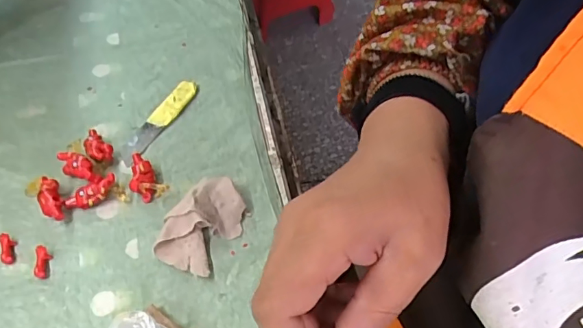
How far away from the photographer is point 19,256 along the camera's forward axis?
0.337 meters

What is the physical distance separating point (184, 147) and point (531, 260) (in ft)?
0.908

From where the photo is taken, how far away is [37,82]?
0.441 m

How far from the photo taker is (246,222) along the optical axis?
36.1cm

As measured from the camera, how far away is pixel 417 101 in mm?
284

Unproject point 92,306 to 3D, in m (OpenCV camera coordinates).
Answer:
(-0.135, 0.097, 0.316)

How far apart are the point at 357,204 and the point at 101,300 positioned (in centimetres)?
20.3

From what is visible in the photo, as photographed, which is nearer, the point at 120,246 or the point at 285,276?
the point at 285,276

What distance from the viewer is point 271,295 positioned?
213mm

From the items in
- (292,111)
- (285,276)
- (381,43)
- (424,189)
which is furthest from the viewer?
(292,111)

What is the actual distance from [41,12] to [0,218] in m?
0.246

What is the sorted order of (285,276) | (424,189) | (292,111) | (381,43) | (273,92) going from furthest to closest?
(292,111), (273,92), (381,43), (424,189), (285,276)

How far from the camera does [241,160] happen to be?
15.50 inches

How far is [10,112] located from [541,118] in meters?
0.416

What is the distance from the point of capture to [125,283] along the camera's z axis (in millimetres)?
328

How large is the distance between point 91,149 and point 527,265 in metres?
0.321

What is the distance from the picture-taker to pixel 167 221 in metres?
0.349

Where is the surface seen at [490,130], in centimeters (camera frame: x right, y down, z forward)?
(9.4, -1.5, 22.8)

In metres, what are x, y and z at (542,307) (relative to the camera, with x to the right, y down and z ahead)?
(0.122, 0.070, 0.232)

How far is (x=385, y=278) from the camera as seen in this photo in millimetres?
225

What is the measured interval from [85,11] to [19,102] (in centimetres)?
13.1

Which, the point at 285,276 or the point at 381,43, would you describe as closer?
the point at 285,276

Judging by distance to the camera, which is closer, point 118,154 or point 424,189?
point 424,189
